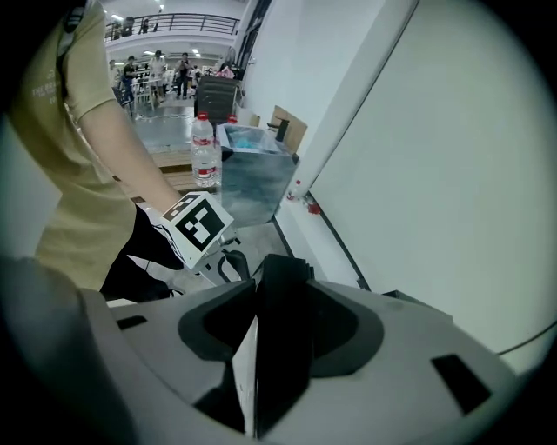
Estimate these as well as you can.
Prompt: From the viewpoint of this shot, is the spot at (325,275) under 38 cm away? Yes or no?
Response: No.

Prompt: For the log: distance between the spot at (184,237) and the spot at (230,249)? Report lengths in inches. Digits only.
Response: 3.9

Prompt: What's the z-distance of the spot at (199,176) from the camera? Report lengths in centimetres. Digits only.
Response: 121.4

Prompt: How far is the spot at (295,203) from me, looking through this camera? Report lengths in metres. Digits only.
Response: 1.218

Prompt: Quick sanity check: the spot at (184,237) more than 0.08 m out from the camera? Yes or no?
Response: Yes.

